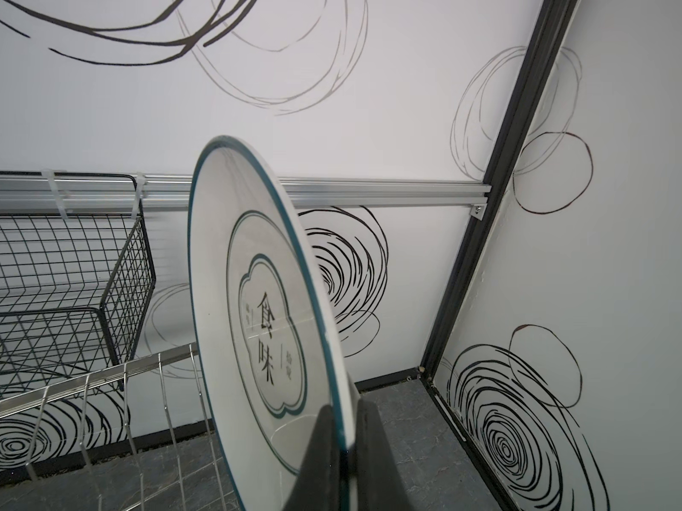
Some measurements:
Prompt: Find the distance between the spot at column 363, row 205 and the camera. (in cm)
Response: 45.7 cm

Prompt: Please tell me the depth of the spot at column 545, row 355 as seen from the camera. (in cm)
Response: 44.6 cm

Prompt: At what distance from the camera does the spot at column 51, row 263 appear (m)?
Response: 0.327 m

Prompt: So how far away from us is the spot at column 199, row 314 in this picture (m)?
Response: 0.211 m

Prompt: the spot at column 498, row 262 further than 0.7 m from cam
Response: nope

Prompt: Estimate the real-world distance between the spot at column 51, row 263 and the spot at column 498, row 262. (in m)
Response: 0.644 m

